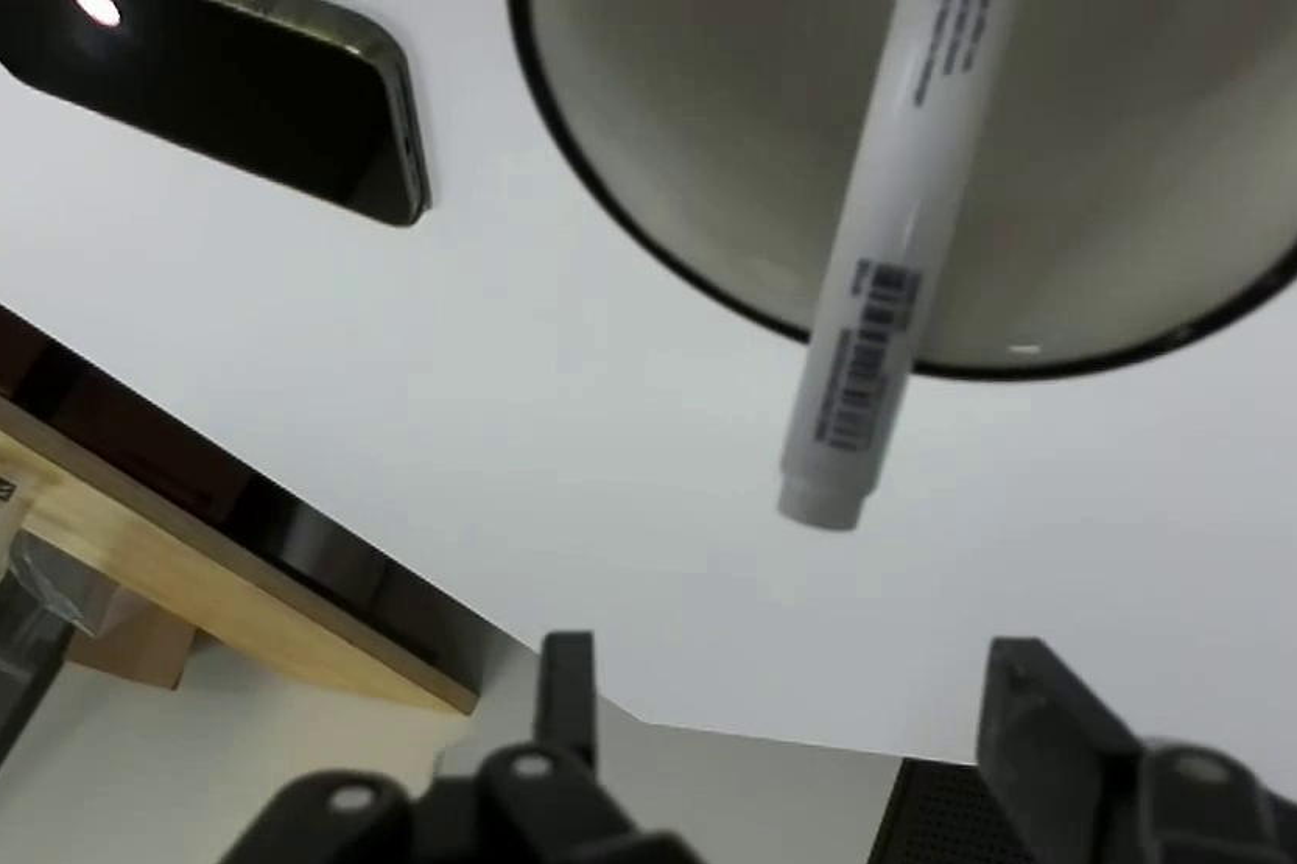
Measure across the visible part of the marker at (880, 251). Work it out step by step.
Real size: about 1.5 cm
Endpoints: (835, 238), (940, 270)
Size in the image = sqrt((940 - 835)^2 + (270 - 238)^2) = 110 px
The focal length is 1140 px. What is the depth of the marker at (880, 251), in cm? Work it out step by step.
Depth = focal length * real size / size in the image = 1140 * 1.5 / 110 = 15.5 cm
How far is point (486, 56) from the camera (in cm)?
27.6
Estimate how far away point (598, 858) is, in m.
0.10
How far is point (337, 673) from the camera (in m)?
1.63
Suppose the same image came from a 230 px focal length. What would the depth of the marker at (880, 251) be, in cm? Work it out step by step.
Depth = focal length * real size / size in the image = 230 * 1.5 / 110 = 3.1 cm
